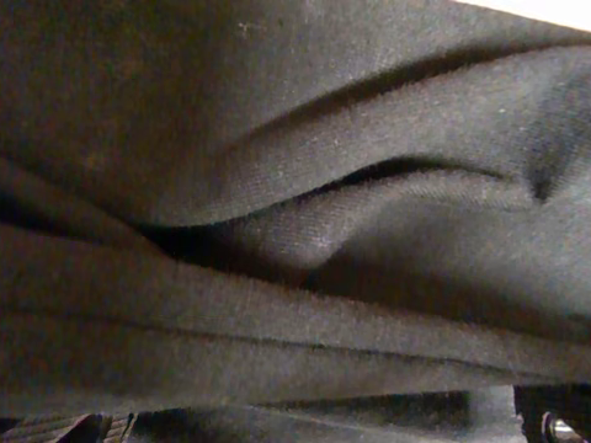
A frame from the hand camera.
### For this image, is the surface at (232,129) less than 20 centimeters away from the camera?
yes

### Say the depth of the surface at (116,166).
~8.1 centimeters

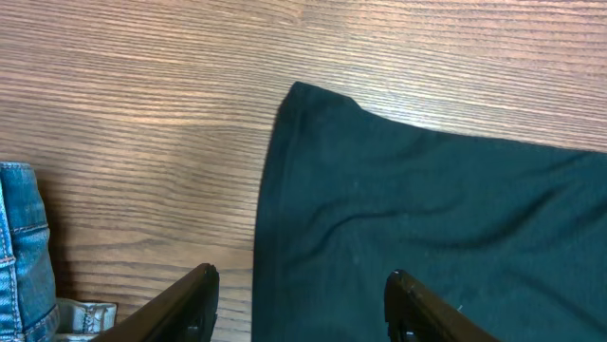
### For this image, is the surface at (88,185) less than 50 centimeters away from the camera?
yes

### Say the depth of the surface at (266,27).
~23.1 centimeters

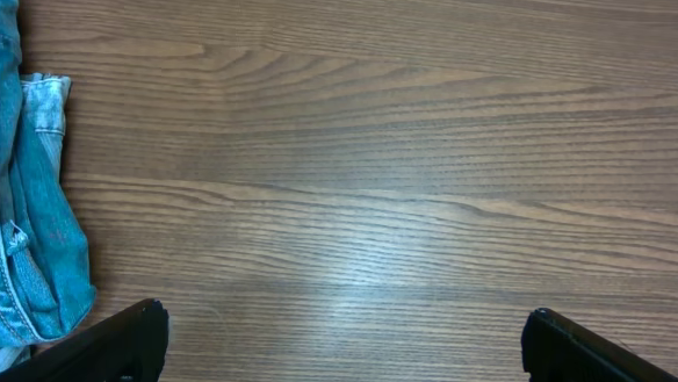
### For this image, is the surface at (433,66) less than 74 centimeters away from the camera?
yes

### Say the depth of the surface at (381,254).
~28.4 centimeters

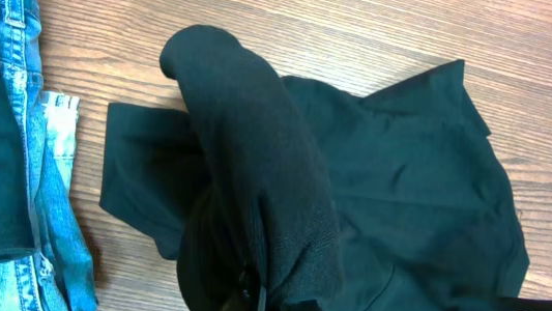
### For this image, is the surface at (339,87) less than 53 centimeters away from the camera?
yes

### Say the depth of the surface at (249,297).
~6.8 centimeters

